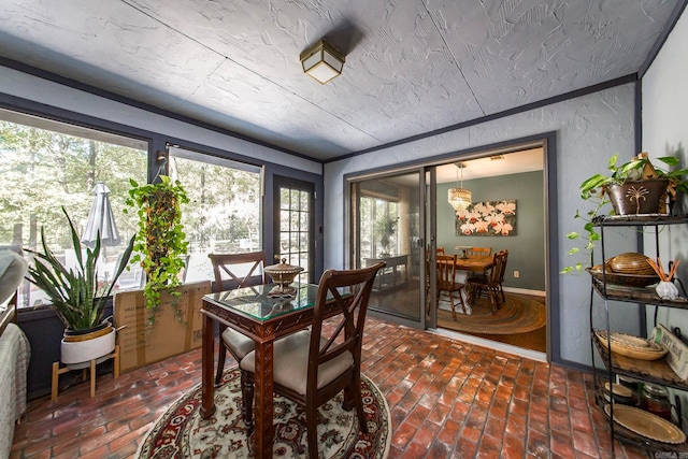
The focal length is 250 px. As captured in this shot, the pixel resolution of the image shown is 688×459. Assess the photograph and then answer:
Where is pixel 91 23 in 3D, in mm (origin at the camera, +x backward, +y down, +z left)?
(-1456, -1224, 1495)

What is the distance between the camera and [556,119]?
7.32 feet

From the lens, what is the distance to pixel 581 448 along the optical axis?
1.32 metres

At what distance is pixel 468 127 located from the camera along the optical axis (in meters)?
2.72

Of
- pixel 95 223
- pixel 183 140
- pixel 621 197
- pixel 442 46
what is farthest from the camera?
pixel 183 140

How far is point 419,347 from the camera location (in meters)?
2.51

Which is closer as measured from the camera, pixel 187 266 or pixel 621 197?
pixel 621 197

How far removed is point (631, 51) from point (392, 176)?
7.20 feet

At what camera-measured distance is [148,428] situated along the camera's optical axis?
147 centimetres

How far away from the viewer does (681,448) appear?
1.17 meters

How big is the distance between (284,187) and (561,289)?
11.0 feet

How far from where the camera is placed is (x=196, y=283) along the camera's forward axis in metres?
2.52

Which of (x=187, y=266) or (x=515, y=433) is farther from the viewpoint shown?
(x=187, y=266)

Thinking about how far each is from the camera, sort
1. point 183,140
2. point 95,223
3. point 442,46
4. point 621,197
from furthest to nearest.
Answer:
point 183,140
point 95,223
point 442,46
point 621,197

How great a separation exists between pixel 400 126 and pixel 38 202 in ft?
10.9

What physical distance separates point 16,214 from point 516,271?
6847 mm

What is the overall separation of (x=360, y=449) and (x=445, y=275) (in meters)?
2.63

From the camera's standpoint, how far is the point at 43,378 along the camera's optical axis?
6.01 ft

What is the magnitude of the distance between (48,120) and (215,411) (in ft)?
8.35

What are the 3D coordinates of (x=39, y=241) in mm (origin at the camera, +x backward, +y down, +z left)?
(-1899, 91, 2357)

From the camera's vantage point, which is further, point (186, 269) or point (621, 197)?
point (186, 269)

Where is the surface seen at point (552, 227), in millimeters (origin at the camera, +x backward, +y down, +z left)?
(-2221, -19, -1881)

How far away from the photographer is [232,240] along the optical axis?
302 cm
